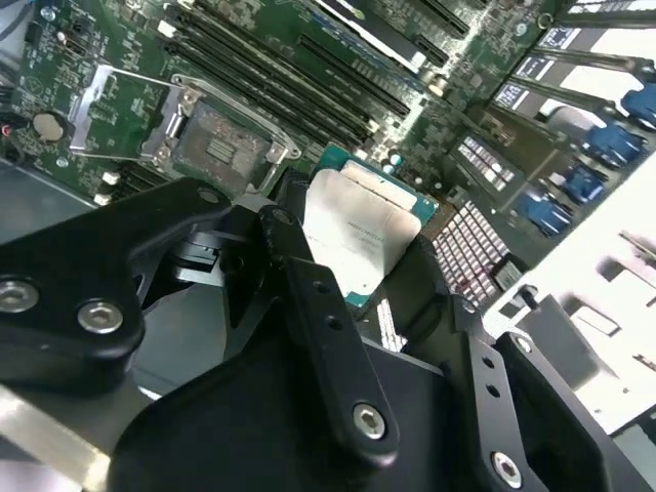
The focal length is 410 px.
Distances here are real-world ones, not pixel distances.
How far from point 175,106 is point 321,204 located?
0.633 feet

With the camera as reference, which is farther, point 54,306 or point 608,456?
point 608,456

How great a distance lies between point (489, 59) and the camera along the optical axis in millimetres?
275

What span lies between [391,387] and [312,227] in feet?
0.25

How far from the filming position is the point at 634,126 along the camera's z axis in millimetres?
177

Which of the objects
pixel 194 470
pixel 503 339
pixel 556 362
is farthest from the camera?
pixel 556 362

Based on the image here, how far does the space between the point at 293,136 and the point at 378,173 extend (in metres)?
0.17

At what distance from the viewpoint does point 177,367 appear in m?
0.25

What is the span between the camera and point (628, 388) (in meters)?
0.45

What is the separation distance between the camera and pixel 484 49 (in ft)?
0.89

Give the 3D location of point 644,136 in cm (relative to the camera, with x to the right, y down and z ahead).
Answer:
(13.6, -4.5, 17.1)

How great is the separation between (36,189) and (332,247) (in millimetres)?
268

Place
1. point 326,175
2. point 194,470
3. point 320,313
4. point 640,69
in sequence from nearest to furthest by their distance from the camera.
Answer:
point 194,470, point 320,313, point 326,175, point 640,69

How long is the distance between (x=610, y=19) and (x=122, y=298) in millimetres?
280

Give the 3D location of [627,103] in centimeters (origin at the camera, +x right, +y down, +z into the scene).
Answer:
(13.3, -6.2, 17.8)

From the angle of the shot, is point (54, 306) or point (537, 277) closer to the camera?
point (54, 306)

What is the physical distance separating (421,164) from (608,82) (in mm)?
139

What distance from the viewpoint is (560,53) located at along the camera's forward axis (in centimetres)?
23.9

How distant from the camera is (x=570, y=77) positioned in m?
0.28

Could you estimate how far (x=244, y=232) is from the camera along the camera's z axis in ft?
0.36

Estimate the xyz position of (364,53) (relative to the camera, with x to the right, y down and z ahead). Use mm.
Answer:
(25, -127, 270)

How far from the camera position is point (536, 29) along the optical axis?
0.27 m

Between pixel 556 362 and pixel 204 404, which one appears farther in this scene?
pixel 556 362
